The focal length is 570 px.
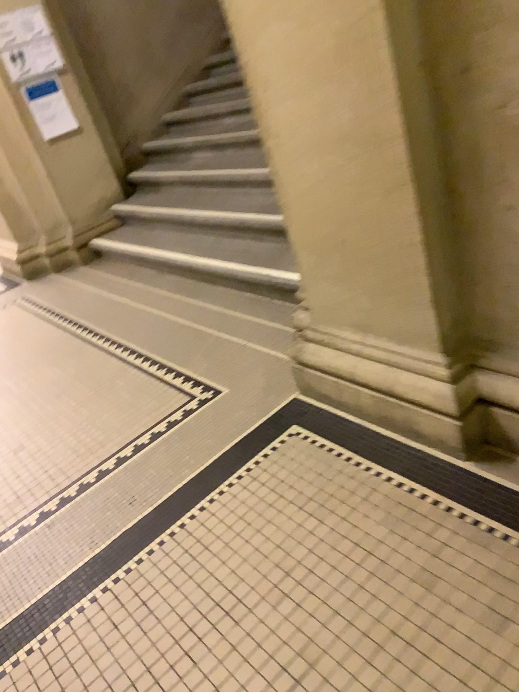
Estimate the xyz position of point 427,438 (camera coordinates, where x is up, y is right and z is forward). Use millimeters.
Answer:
(-300, 511, 1729)

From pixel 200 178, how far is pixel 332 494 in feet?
10.4

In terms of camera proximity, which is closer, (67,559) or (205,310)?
(67,559)

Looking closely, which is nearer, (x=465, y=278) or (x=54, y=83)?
(x=465, y=278)

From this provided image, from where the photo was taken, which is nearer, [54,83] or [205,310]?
[205,310]

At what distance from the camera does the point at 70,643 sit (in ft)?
4.91

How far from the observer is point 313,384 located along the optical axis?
2.10 metres

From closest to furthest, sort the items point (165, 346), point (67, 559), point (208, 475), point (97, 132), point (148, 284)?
point (67, 559) → point (208, 475) → point (165, 346) → point (148, 284) → point (97, 132)

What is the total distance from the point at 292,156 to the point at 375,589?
120 cm

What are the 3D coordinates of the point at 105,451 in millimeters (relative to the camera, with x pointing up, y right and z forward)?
(-437, -591, 2213)

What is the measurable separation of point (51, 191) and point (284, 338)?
286cm

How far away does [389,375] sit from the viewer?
1.76 metres

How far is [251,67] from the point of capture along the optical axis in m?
1.61

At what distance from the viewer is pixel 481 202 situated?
1.40m

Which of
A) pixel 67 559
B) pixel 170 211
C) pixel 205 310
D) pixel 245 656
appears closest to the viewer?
pixel 245 656

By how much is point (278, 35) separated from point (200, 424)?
1345 mm

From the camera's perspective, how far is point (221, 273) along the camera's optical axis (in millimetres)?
3346

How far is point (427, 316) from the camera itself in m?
1.60

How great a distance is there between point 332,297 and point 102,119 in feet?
11.8

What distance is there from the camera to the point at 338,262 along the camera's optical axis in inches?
70.1

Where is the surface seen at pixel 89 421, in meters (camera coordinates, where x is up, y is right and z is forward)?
(-0.35, -0.72, 2.44)

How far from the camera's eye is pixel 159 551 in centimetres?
168

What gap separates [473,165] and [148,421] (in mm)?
1534
